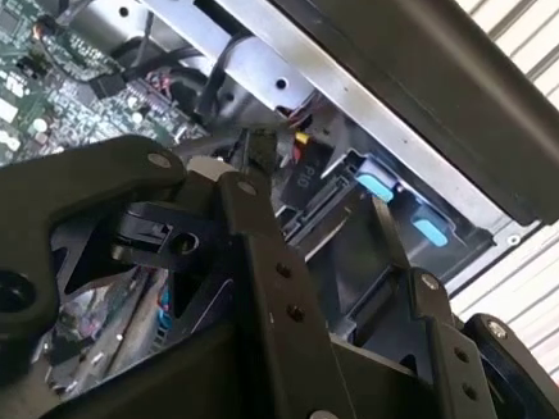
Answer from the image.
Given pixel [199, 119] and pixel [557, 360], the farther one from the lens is pixel [557, 360].
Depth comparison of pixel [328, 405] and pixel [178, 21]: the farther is pixel [178, 21].
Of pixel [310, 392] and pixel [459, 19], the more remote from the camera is pixel [459, 19].
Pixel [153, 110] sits 32.9 cm from the camera.
